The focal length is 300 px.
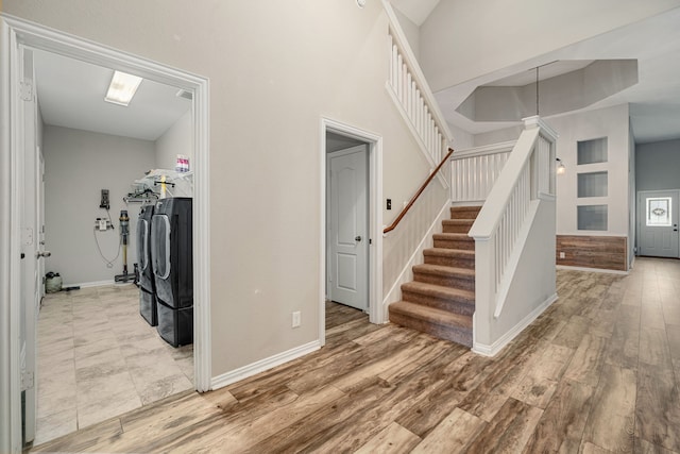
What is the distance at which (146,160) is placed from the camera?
6.47 meters

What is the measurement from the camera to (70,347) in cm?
297

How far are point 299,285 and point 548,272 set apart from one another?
3368 millimetres

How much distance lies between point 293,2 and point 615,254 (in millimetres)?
7634

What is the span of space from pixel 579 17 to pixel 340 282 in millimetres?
4727

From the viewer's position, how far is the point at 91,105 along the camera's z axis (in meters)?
4.65

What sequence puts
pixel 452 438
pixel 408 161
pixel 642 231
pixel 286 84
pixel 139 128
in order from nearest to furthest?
pixel 452 438, pixel 286 84, pixel 408 161, pixel 139 128, pixel 642 231

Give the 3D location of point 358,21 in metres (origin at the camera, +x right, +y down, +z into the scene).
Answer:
(0.19, -2.11, 3.12)

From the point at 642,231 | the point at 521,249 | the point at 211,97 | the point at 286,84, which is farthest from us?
the point at 642,231

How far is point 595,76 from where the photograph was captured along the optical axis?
6.18 m

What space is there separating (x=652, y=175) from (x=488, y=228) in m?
10.4

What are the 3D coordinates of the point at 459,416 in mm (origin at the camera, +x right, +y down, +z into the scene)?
(719, 1137, 1822)

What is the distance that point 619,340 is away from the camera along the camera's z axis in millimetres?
2885

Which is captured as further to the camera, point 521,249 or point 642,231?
point 642,231

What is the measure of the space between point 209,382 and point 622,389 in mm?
2848

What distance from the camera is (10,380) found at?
1.46 m

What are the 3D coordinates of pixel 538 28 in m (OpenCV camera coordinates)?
(2.84, -2.85, 4.34)

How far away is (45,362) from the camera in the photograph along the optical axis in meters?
2.64

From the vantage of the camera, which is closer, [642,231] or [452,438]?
[452,438]

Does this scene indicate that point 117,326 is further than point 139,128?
No

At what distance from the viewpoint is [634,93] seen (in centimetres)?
568

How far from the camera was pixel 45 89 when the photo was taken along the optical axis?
410 centimetres

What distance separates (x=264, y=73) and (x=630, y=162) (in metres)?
8.71
